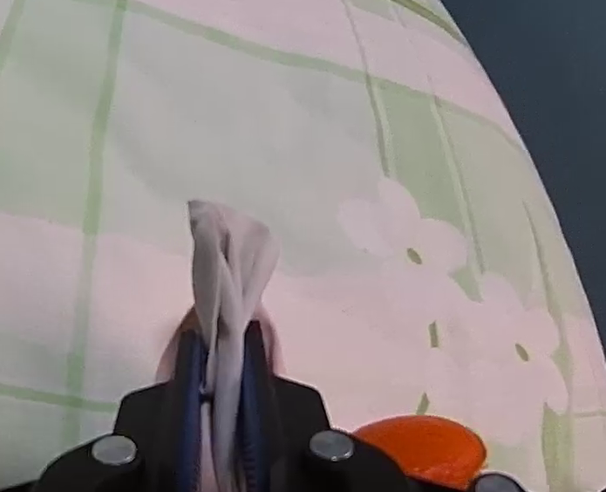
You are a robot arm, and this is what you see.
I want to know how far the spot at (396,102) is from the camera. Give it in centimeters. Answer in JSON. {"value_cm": 27.1}
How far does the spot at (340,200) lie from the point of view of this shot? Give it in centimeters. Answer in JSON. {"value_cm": 21.8}
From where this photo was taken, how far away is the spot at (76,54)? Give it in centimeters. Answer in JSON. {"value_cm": 18.4}
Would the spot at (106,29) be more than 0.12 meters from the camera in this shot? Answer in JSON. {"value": true}
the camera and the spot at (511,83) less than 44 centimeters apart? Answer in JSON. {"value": false}
